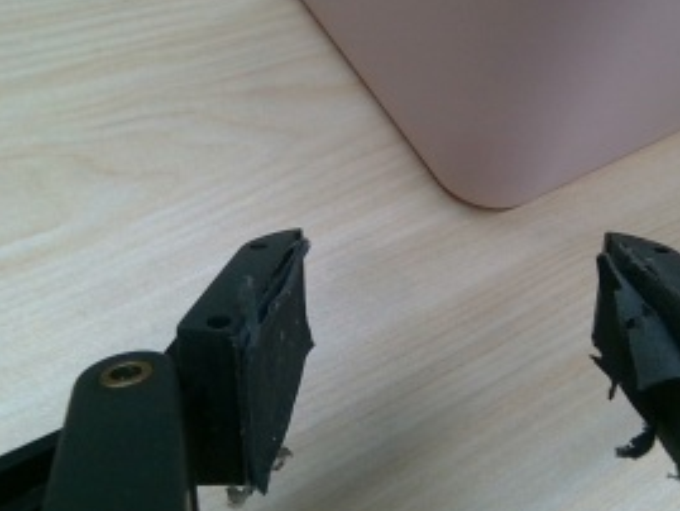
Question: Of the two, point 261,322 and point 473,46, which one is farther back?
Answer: Point 473,46.

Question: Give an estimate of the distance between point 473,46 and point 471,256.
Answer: 2.4 in.

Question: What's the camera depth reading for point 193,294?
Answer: 5.9 in.

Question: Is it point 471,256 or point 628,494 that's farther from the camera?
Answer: Point 471,256.

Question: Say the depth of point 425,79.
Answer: 5.9 in.

